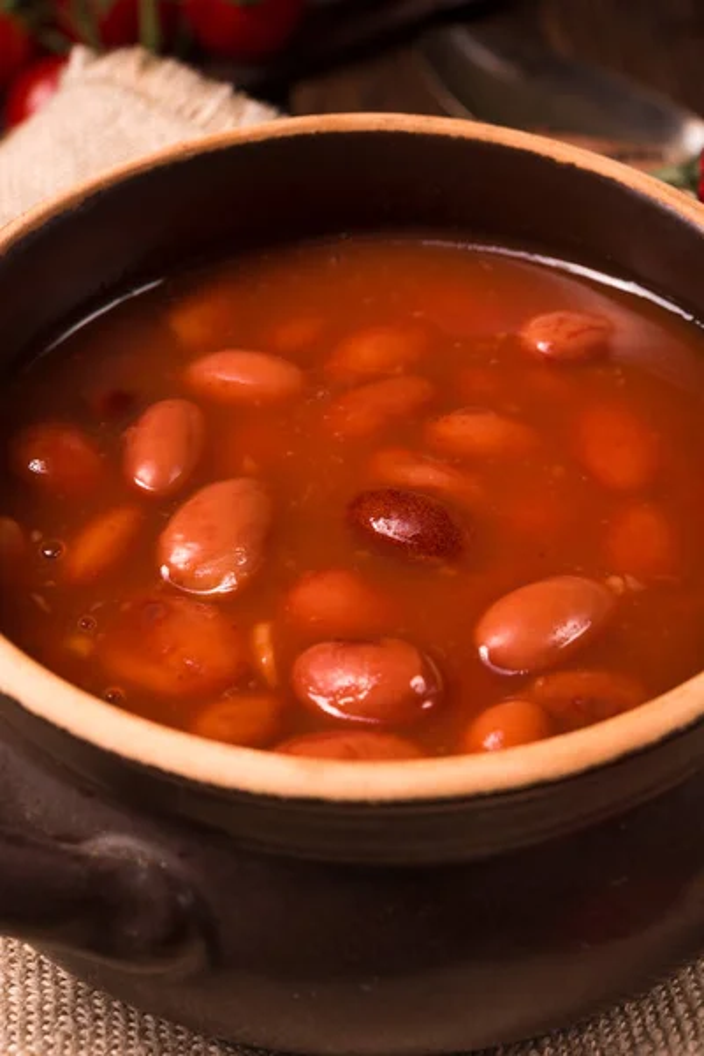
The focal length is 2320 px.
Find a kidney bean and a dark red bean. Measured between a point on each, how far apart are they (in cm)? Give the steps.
Kidney bean: at (173, 646), depth ≈ 28.6 cm
Dark red bean: at (405, 525), depth ≈ 30.0 cm
Difference in the image plane ≈ 3.3 cm
Depth difference = 30.0 − 28.6 = 1.4 cm
Straight-line distance = √(difference in the image plane² + depth difference²) = √(3.3² + 1.4²) = 3.6 cm
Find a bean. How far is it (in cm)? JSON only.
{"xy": [366, 682], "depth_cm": 27.9}
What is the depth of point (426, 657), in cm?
28.7
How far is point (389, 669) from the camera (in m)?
0.281
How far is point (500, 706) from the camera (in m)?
0.279
